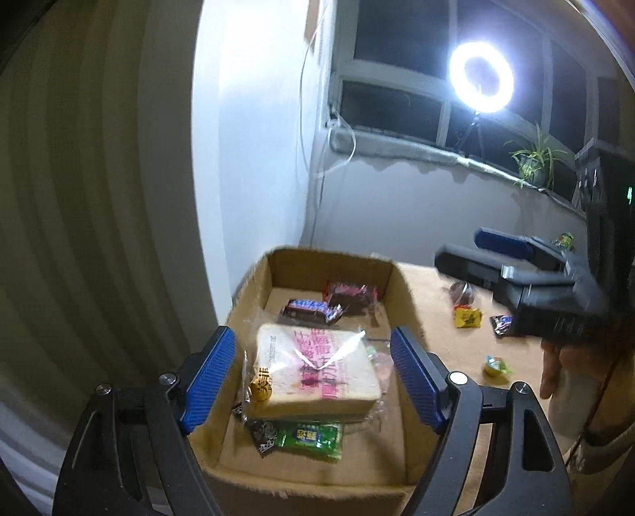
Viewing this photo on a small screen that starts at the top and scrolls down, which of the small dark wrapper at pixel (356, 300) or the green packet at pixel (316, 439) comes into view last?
the green packet
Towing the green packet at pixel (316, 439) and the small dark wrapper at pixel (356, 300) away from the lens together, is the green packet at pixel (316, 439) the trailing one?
yes
